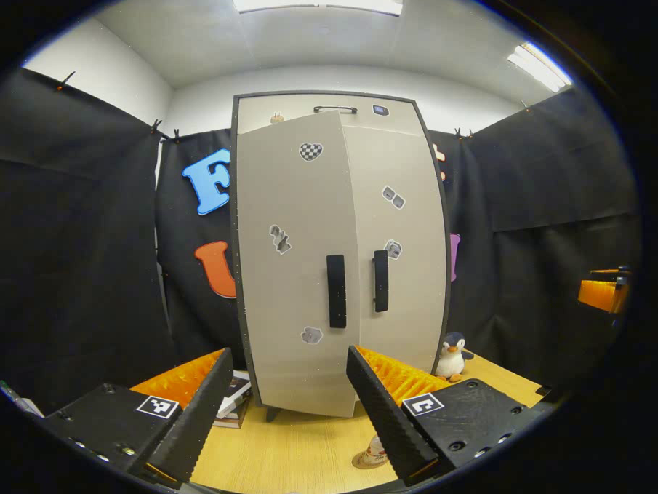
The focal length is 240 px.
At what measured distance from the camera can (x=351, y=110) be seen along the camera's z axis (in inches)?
7.97

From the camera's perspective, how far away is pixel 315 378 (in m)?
0.184

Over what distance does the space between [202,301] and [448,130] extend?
0.829m

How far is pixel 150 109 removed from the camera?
406 millimetres

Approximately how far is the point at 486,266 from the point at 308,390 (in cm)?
54.6

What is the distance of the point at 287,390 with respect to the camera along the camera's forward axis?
18.9cm

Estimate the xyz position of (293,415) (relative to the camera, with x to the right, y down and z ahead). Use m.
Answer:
(-0.034, 0.258, 0.232)

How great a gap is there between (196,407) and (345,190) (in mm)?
177

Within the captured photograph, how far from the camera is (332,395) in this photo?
183 millimetres

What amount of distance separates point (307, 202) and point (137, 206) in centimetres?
32.1

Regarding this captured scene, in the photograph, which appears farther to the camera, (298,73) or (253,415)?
(298,73)

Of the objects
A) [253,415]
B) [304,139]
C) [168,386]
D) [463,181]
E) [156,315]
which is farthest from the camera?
[463,181]

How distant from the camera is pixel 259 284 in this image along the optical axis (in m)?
0.186

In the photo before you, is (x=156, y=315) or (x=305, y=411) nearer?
(x=305, y=411)

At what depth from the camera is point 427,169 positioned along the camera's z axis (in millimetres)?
211

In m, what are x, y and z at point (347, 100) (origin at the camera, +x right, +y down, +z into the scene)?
(0.028, -0.177, 0.204)

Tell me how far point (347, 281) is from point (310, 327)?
54 mm

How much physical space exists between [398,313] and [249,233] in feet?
0.510

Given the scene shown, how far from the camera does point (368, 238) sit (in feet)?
0.627

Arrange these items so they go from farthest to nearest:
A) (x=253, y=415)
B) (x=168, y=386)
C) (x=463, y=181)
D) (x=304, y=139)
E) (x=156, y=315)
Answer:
(x=463, y=181) > (x=156, y=315) > (x=253, y=415) > (x=304, y=139) > (x=168, y=386)

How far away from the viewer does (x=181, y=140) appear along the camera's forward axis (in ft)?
1.164

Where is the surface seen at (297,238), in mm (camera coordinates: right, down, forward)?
(-24, -8, 180)

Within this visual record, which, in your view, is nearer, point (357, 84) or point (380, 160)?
point (380, 160)
